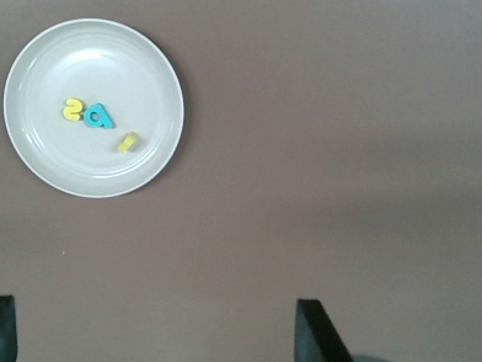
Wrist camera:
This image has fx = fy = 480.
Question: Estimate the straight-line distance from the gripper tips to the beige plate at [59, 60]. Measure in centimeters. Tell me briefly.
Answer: Close to 41.6 cm.

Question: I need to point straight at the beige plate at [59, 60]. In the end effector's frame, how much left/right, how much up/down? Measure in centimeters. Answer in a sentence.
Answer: Go 13.2 cm to the left and 10.0 cm up.

